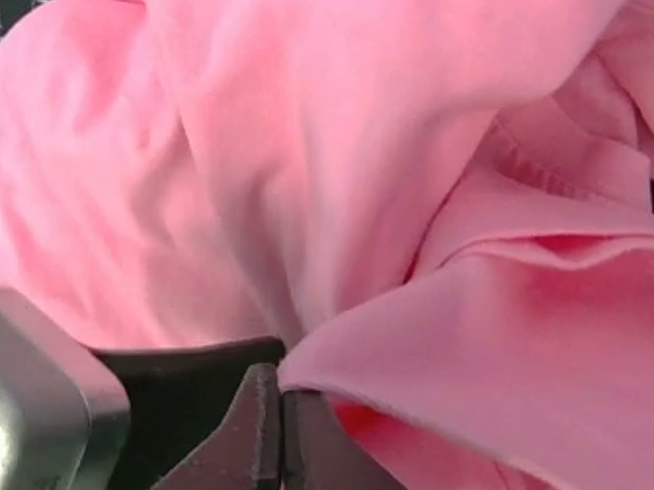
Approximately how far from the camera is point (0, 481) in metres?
0.10

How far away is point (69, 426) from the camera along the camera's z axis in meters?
0.11

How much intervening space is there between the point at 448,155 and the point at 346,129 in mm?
28

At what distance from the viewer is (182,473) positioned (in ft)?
0.30

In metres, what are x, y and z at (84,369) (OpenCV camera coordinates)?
(-0.039, 0.020, 0.120)

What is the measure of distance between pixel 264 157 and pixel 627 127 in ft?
0.35

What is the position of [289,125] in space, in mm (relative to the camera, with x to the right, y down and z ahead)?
(-11, -34, 222)

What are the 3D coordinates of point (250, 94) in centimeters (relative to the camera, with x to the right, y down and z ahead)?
(-2.2, -4.3, 22.4)

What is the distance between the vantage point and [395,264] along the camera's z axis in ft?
0.69

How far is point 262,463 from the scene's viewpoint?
0.313ft

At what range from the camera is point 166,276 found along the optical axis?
28.1 cm

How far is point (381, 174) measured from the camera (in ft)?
0.66

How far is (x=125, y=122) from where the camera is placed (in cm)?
27.2

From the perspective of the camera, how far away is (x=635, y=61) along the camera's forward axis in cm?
22.1
